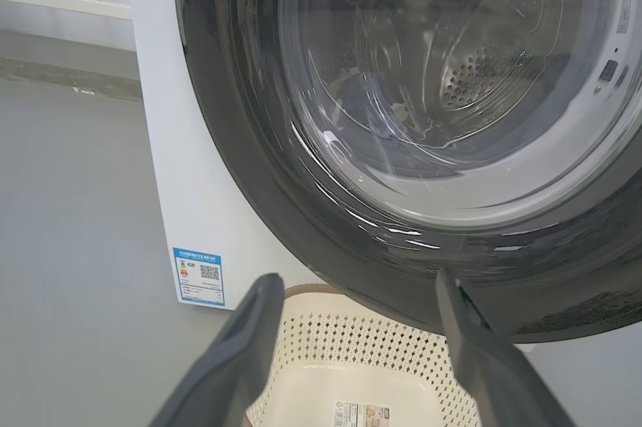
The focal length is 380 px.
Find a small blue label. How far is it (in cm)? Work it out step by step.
Position in the image: (198, 266)
Endpoints: (177, 278), (222, 275)
Span in pixels = √((222 - 177)² + (278 - 275)²) = 45 px
Physical span ≈ 6.6 cm
Depth = focal length · physical span / span in pixels = 380 · 6.6 / 45 = 55.7 cm
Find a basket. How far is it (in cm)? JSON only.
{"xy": [362, 385], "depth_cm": 53.0}
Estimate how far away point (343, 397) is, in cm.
51.2
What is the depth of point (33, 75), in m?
0.949
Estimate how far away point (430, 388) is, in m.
0.535
